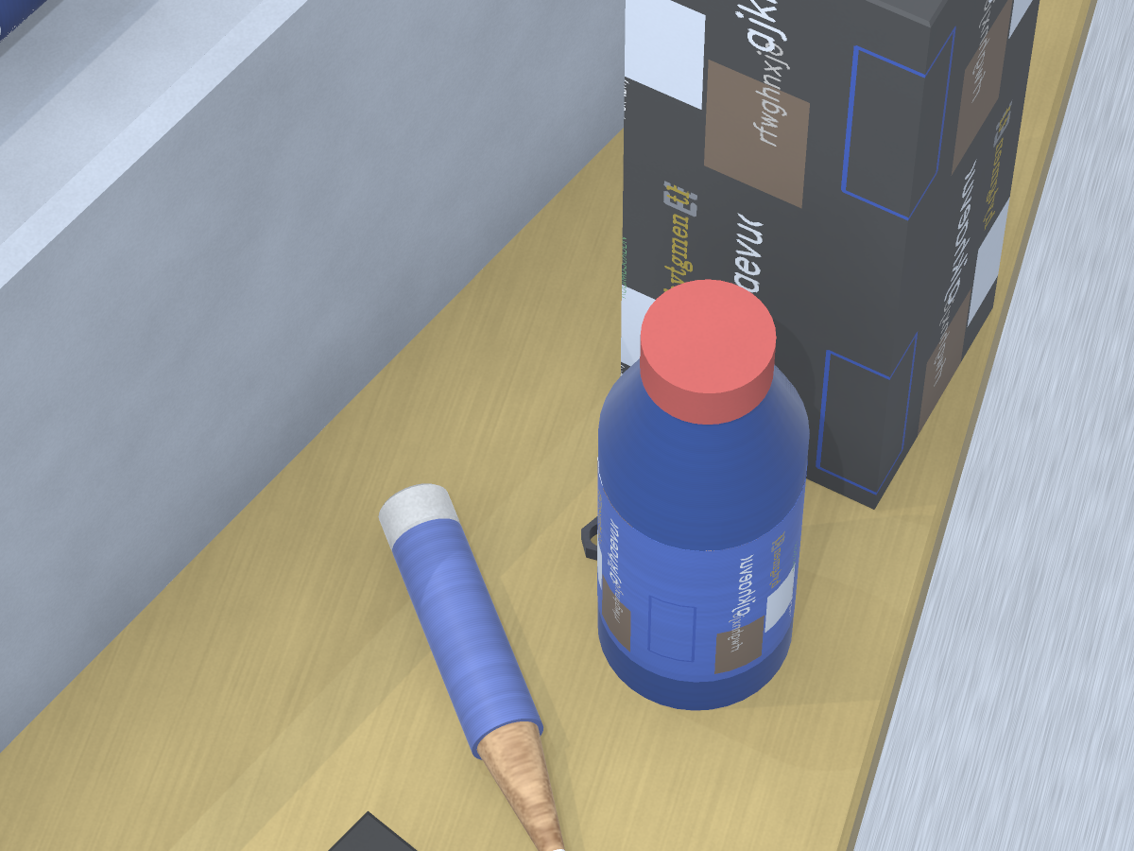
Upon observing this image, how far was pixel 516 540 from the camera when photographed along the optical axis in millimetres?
1042

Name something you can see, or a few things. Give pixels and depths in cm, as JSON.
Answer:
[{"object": "marker", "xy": [472, 652], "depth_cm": 100.4}]

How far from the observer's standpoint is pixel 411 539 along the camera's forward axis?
102.2 centimetres

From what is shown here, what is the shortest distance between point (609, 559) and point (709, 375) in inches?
3.23

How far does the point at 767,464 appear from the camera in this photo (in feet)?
3.07

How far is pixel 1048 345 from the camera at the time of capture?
1.95 meters

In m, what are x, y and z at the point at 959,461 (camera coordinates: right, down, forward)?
(0.101, 0.009, 1.063)

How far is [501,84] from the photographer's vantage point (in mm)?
1028

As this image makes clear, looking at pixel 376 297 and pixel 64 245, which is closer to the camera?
pixel 64 245

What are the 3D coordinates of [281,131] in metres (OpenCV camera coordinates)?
(-0.065, -0.067, 0.944)

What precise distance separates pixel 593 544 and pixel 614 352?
2.38 inches

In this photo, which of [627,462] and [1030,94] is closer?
[627,462]

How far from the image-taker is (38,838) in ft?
3.28

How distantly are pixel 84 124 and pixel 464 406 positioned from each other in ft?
0.44

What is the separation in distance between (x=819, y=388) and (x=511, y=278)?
0.11m

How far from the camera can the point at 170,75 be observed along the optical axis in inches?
43.87

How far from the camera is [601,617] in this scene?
1012mm

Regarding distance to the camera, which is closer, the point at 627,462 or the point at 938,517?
the point at 627,462
